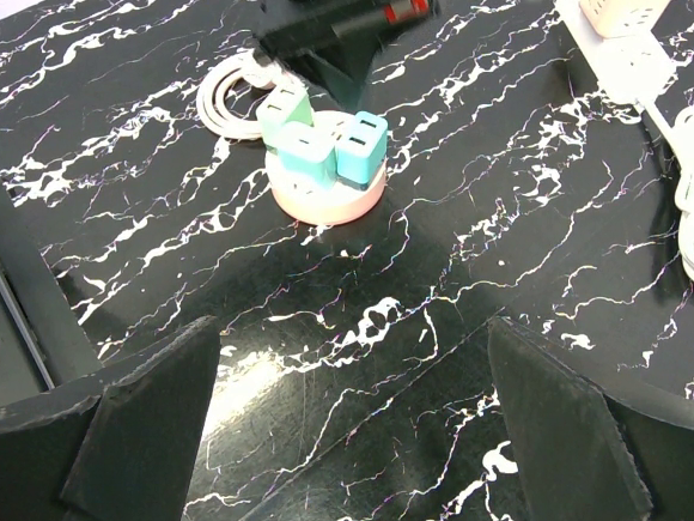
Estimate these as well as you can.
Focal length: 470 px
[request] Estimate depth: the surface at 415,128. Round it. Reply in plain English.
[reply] The range from the camera to the surface at 415,128 is 0.44 meters.
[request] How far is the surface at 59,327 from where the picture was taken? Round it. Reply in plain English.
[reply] In this image, the depth of the surface at 59,327 is roughly 0.36 meters.
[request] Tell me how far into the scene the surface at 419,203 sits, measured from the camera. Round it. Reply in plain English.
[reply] The range from the camera to the surface at 419,203 is 0.40 meters.
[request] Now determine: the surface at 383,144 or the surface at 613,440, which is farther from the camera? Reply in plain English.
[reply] Of the pair the surface at 383,144 and the surface at 613,440, the one farther out is the surface at 383,144.
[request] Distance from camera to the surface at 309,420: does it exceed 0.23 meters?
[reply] Yep
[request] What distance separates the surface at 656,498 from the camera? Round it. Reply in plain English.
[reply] Seen from the camera, the surface at 656,498 lies at a depth of 0.06 meters.
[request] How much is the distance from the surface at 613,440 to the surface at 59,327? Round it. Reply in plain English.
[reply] The surface at 613,440 and the surface at 59,327 sit about 0.39 meters from each other.
